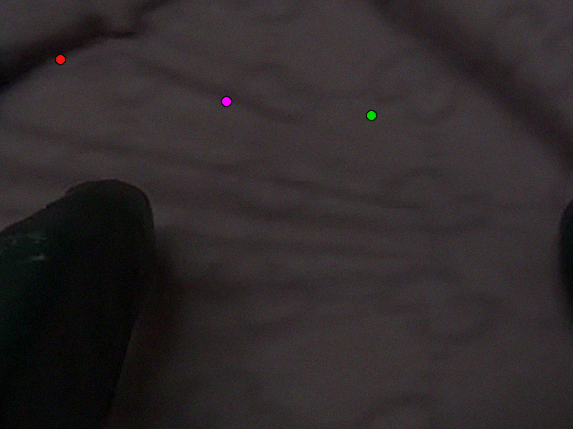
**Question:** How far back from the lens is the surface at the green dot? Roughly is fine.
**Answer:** 11 centimeters

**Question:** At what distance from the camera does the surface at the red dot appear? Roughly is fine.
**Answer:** 13 centimeters

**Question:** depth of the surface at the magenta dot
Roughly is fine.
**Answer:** 12 centimeters

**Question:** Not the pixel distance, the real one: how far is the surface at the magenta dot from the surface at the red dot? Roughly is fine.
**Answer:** 4 centimeters

